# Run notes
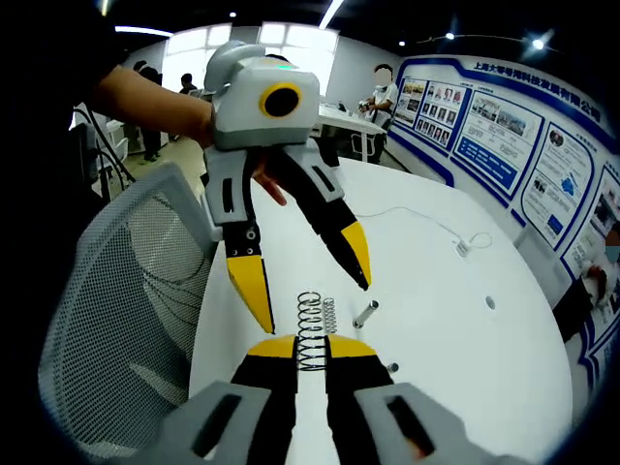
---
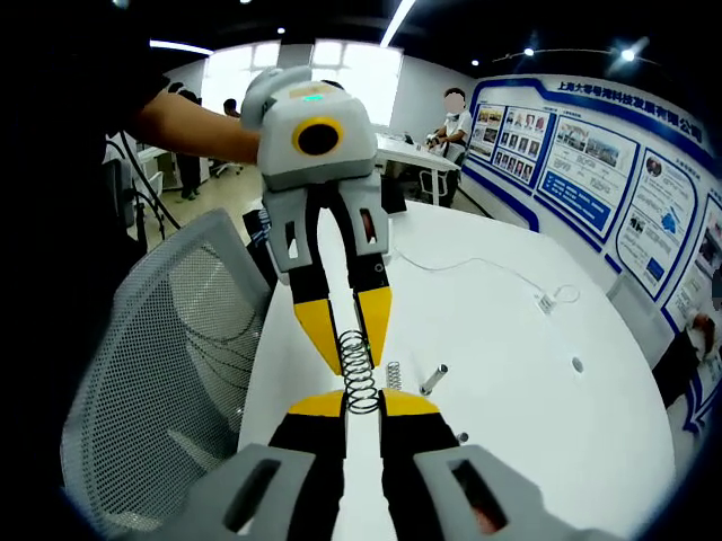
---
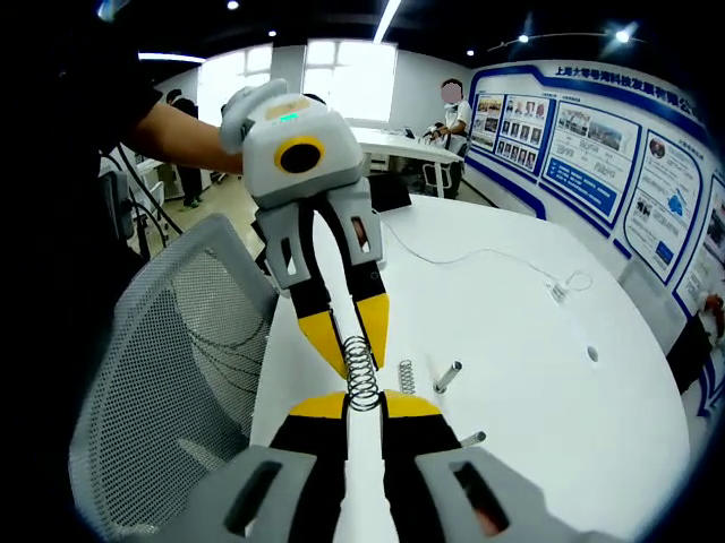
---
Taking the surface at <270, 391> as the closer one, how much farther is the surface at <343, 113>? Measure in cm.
Around 344 cm
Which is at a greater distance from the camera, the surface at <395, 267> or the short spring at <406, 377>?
The surface at <395, 267>
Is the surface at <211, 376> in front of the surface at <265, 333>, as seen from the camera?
Yes
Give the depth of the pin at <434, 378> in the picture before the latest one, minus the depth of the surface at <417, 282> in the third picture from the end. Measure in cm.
-10 cm
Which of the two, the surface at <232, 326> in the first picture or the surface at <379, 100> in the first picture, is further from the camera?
The surface at <379, 100> in the first picture
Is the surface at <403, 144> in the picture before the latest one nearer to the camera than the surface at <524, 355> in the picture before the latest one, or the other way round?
The surface at <524, 355> in the picture before the latest one
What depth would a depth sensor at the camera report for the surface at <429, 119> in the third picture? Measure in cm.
Around 369 cm
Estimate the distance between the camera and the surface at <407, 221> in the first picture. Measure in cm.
Around 52 cm
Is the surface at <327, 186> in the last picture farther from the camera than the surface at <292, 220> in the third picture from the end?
No
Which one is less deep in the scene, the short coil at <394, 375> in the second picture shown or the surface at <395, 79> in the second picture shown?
The short coil at <394, 375> in the second picture shown
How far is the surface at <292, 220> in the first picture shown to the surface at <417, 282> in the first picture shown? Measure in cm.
Around 28 cm
